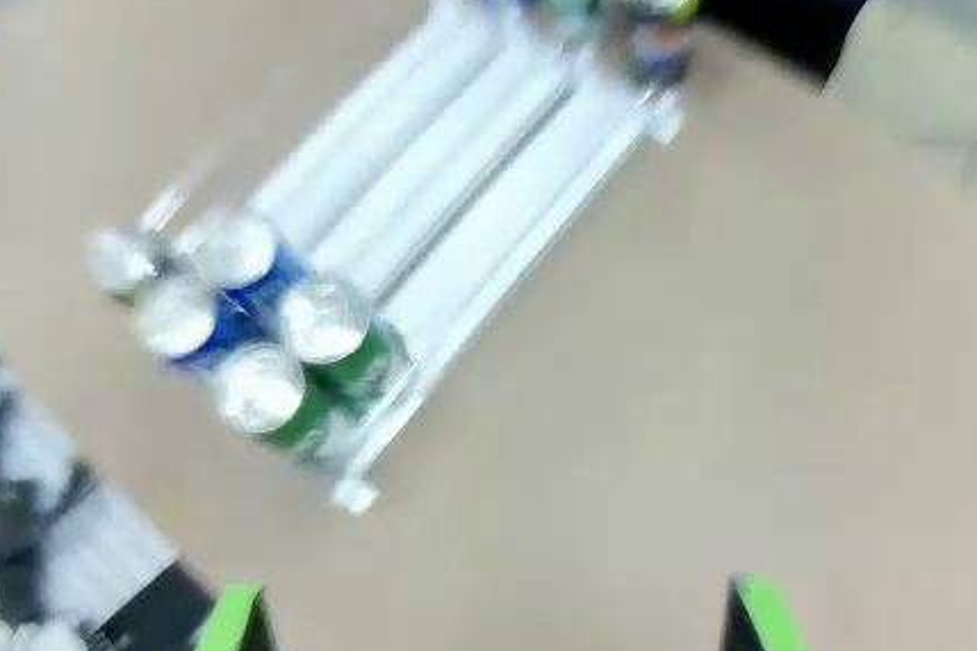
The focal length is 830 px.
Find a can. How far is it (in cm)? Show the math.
Location: (661, 3)
Endpoints: (625, 7), (695, 20)
Span in the image = √((695 − 625)² + (20 − 7)²) = 71 px
Actual span ≈ 5.0 cm
Distance from the camera = focal length × actual span ÷ span in the image = 830 × 5.0 ÷ 71 = 58.5 cm
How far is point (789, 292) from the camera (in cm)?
57.2
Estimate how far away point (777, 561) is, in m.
0.516
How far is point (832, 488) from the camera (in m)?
0.527
